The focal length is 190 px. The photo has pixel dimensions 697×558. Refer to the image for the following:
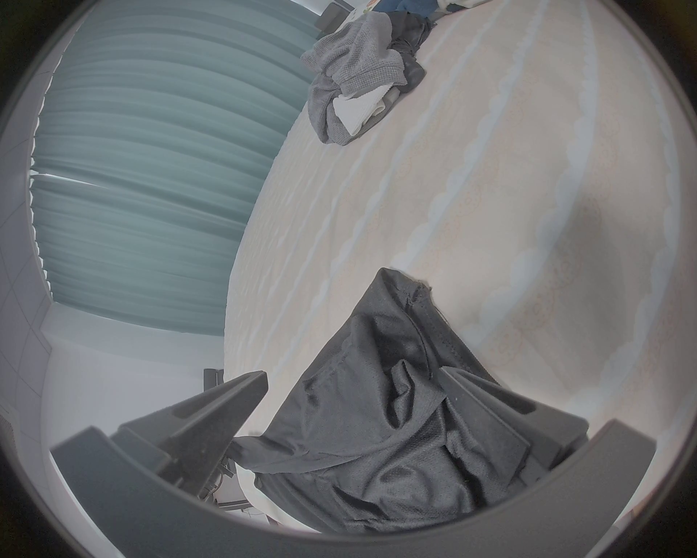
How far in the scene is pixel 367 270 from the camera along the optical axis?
181 millimetres

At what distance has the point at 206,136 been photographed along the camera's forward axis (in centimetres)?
88.9

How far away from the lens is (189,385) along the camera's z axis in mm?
1717

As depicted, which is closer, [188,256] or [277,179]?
[277,179]

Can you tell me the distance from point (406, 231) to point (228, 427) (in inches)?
6.69

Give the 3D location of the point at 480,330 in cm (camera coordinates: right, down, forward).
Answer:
(7.9, 3.1, 9.7)

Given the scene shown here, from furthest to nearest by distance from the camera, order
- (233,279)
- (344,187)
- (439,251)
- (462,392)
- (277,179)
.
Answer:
(233,279) → (277,179) → (344,187) → (439,251) → (462,392)

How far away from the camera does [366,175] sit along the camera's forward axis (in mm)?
212

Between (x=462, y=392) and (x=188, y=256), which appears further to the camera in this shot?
(x=188, y=256)

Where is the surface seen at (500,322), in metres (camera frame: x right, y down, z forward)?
(0.088, 0.025, 0.089)

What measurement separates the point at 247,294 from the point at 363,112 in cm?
62.9

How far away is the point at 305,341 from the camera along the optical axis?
246 millimetres

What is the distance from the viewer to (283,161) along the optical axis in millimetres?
703

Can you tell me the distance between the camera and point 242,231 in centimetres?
146.8

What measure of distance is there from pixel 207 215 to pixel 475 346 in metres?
1.765

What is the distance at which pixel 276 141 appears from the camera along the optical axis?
1.116 metres

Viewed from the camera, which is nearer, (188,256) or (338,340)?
(338,340)

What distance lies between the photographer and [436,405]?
90mm

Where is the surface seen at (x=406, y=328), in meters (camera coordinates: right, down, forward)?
(0.041, 0.034, 0.127)

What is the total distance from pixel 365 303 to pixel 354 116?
259 millimetres

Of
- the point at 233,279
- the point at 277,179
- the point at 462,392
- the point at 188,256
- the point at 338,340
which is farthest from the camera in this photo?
the point at 188,256

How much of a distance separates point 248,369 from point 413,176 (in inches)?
22.50

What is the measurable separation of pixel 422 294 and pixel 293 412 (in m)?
0.224
